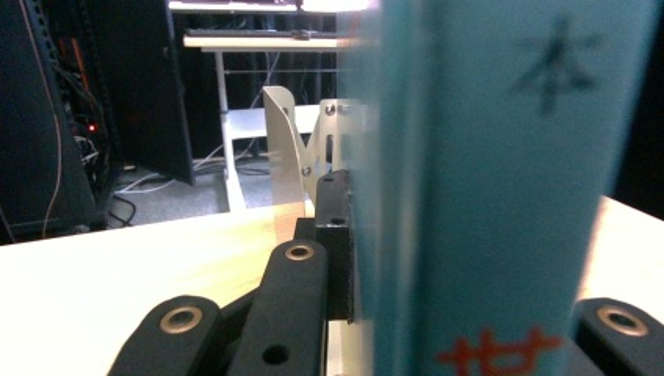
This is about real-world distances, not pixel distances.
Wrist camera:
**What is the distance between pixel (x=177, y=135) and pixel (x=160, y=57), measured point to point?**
Around 0.32 meters.

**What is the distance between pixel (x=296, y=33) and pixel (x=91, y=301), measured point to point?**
Around 1.33 meters.

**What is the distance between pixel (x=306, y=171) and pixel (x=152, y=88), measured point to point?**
Around 1.40 meters.

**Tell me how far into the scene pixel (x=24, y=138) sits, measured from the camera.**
Approximately 1.06 meters.

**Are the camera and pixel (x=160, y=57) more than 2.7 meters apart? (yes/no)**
no

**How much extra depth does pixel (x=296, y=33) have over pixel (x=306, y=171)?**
Roughly 1.07 meters farther from the camera.

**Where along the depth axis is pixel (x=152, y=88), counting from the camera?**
Its depth is about 1.43 meters.

